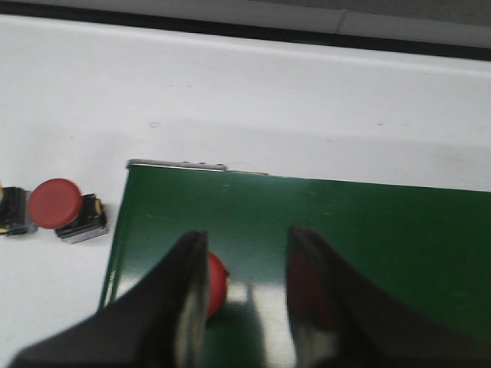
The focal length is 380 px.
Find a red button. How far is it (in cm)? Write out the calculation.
Position in the image: (55, 202)
Endpoints: (28, 203), (81, 203)
Apparent size = 81 - 28 = 53 px
Actual size ≈ 3.8 cm
Distance = focal length · actual size / apparent size = 380 · 3.8 / 53 = 27.2 cm
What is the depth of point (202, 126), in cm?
38.3
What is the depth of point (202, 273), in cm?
10.4
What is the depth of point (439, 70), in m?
0.413
